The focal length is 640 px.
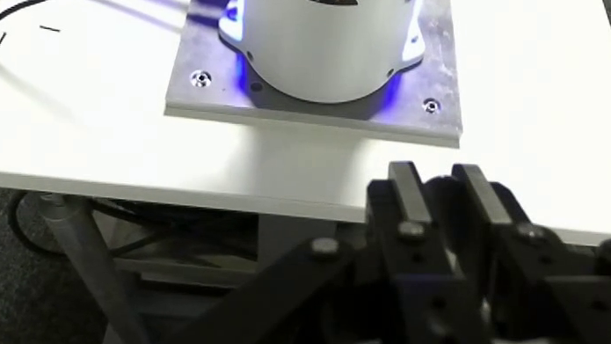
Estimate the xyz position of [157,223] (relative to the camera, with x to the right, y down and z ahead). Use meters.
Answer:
(-0.206, 0.070, 0.900)

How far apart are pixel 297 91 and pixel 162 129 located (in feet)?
0.379

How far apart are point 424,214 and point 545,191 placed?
439 mm

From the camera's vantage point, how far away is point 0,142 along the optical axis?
50.3 centimetres

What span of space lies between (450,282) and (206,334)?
4.0 cm

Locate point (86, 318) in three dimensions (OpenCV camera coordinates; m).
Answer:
(-0.387, 0.257, 1.157)

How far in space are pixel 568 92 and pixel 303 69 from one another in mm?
271

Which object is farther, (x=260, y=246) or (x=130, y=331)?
(x=130, y=331)

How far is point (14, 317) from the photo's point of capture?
1.146m

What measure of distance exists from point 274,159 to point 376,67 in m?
0.115

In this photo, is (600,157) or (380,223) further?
(600,157)

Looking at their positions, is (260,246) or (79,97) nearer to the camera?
(79,97)

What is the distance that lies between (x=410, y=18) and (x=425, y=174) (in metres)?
0.131

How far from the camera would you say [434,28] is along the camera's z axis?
61.1 centimetres

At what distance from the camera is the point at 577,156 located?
1.838ft

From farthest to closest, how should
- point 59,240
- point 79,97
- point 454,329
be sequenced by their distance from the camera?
point 59,240
point 79,97
point 454,329

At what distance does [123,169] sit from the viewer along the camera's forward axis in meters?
0.501

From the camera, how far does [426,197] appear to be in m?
0.146

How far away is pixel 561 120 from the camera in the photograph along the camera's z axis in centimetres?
58.1

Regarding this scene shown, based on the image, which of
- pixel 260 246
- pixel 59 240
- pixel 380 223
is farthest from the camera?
pixel 260 246

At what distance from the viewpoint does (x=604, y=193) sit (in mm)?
543

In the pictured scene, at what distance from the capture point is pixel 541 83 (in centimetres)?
60.4

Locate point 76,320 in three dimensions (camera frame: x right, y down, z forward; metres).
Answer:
(-0.403, 0.260, 1.151)
